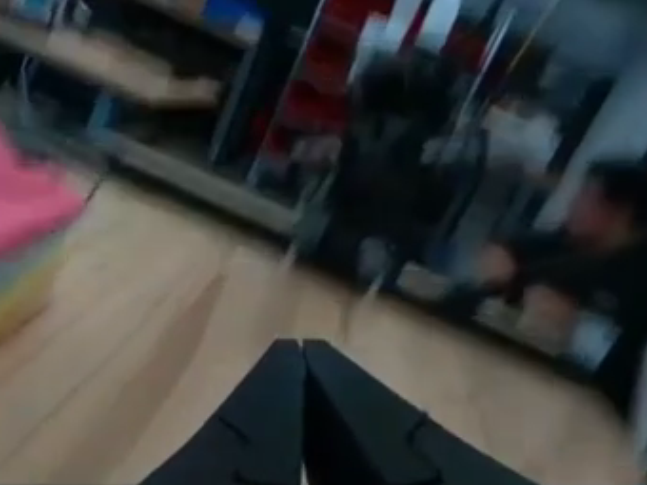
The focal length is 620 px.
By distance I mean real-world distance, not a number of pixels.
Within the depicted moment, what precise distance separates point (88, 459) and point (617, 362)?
0.657 meters

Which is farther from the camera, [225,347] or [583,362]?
[583,362]

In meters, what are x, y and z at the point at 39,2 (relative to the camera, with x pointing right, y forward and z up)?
(-1.136, 2.372, 0.957)

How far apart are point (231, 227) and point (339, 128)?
0.202 m

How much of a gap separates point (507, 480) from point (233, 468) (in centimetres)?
2.7

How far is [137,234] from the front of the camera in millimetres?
599

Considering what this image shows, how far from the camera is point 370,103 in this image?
596mm

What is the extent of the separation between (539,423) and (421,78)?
0.346m

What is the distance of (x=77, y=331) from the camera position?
40.2cm

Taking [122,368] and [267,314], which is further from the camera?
[267,314]

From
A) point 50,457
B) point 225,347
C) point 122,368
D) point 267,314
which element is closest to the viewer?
point 50,457

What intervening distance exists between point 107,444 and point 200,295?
0.746 ft

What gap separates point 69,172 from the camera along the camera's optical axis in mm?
676

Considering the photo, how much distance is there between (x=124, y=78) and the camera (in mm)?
2211

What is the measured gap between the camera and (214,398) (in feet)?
1.329

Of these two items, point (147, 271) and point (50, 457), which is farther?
point (147, 271)

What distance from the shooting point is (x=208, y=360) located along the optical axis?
445 millimetres

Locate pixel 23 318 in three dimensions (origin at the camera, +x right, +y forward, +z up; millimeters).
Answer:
(-200, 388, -51)

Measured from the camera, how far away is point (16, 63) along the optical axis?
8.932ft

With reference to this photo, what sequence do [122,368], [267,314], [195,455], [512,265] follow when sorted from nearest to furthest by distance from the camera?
[195,455] < [122,368] < [267,314] < [512,265]

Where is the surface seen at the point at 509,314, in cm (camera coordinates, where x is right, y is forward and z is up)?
(22.3, 77.7, -8.9)

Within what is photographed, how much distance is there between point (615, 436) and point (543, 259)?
0.681 feet

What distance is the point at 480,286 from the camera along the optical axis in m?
0.771
